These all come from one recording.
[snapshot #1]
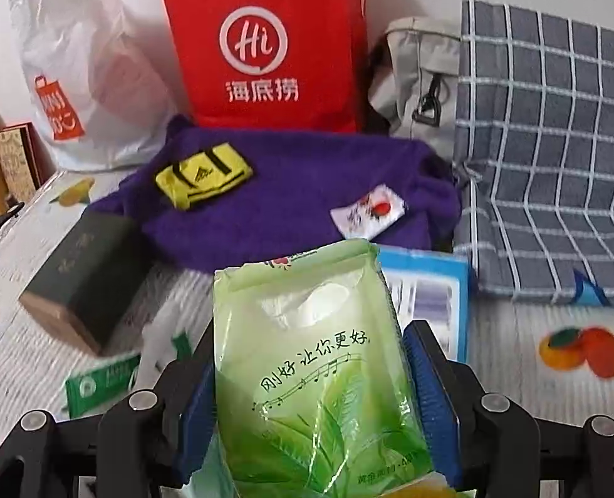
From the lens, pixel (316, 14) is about 36.1 centimeters away.
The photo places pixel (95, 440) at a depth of 6.9 centimeters.
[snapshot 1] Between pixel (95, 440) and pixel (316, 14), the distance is 41.9 centimeters.
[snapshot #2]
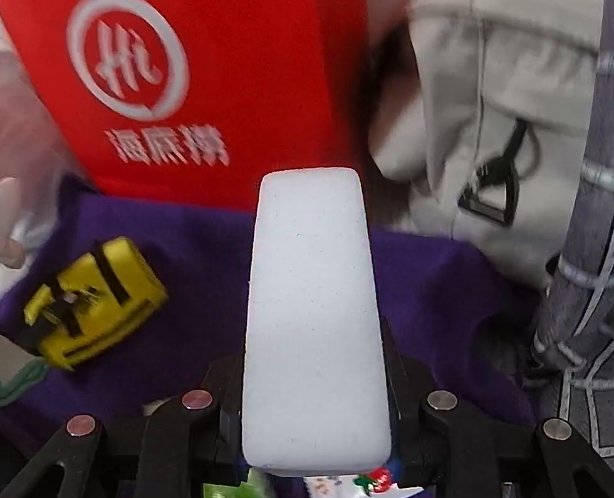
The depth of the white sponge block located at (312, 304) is 8.9 centimeters.
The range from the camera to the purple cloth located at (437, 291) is 20.4 centimeters.
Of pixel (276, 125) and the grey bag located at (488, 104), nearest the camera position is the grey bag located at (488, 104).
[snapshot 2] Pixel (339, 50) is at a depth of 18.1 centimeters.
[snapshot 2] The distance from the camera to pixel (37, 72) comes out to 20.3 centimeters.
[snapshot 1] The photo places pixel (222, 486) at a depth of 19.7 centimeters.
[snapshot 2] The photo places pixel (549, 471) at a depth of 5.3 centimeters.
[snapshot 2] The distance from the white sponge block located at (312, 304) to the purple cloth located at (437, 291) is 13.5 centimeters.
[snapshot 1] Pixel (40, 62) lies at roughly 36.8 centimeters from the camera.
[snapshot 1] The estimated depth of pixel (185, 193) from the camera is 41.2 centimeters.
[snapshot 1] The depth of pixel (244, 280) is 10.6 centimeters.
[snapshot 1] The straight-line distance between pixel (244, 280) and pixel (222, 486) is 16.6 centimeters.
